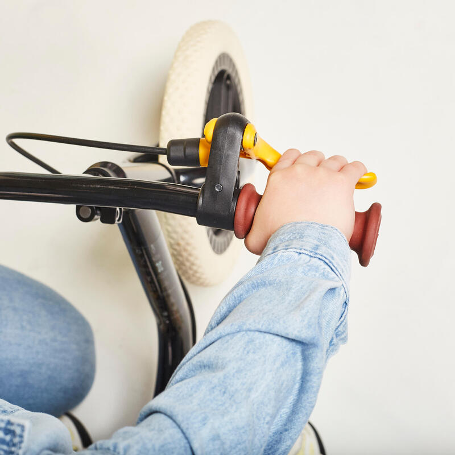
The black cable housing appears at a camera distance of 490 millimetres.
The estimate for the length of the brown rubber grip seen at (356, 240) is 91 millimetres.
The breadth of the brown rubber grip seen at (356, 240) is about 33 millimetres.
The physical length of the bicycle wheel comes to roughly 265 millimetres.
Measured point to point, the yellow brake lever seen at (260, 151) and the jacket cuff seen at (314, 245) are 88 millimetres apart.
The overall length of the yellow brake lever works out to 120 millimetres.
